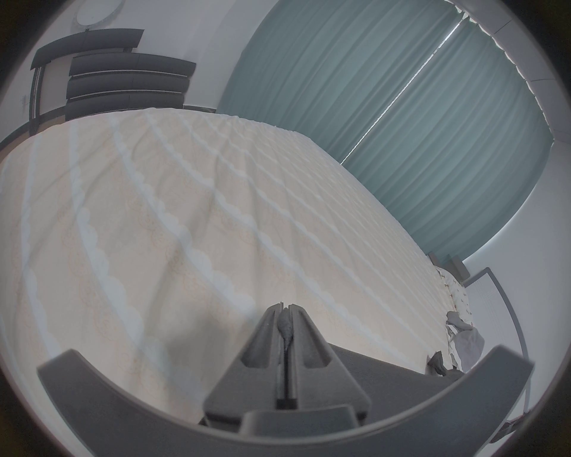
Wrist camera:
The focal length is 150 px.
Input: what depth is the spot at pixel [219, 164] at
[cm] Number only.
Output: 24.1
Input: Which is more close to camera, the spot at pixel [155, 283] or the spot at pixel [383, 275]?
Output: spot at pixel [155, 283]
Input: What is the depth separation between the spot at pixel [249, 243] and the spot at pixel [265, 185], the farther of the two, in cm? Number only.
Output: 10.1
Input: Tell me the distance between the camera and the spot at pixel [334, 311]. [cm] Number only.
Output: 17.7
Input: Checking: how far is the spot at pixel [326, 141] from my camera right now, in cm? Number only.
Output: 128.8
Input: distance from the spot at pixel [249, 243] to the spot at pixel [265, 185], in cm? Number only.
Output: 13.9
